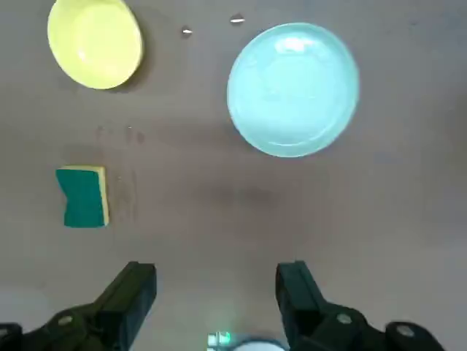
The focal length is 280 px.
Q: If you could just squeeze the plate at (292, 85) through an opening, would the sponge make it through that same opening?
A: Yes
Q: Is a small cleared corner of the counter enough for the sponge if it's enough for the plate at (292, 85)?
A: Yes
